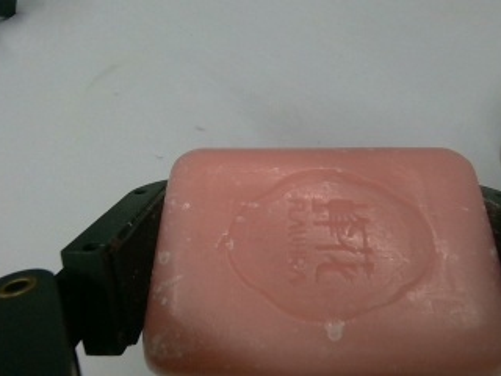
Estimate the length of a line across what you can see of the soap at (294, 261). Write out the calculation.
Real size ≈ 7.0 cm
Edge pixels: (155, 261), (497, 261)
Apparent size = 497 - 155 = 342 px
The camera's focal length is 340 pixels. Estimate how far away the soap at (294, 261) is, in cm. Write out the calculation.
Distance = focal length · real size / apparent size = 340 · 7.0 / 342 = 7.0 cm
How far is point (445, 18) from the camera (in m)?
0.181
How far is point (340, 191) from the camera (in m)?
0.074
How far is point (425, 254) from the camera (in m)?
0.068
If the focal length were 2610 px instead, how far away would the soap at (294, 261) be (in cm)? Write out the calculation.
Distance = focal length · real size / apparent size = 2610 · 7.0 / 342 = 53.4 cm
